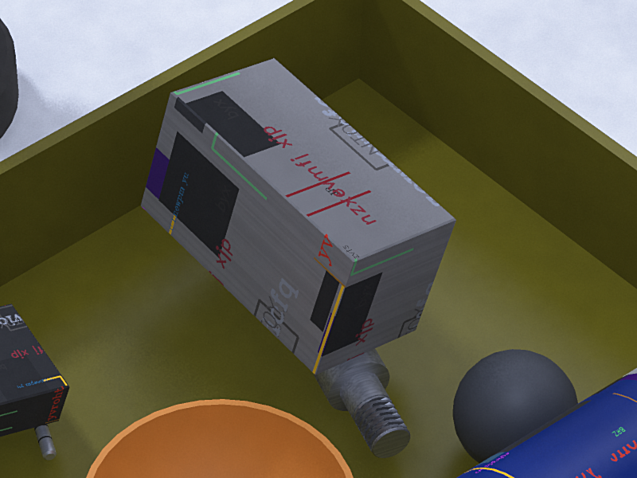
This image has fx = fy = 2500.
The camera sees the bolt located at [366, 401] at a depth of 1133 mm.
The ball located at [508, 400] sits 1099 mm from the camera.
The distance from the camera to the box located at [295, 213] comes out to 1102 mm.
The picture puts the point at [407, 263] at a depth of 1117 mm.
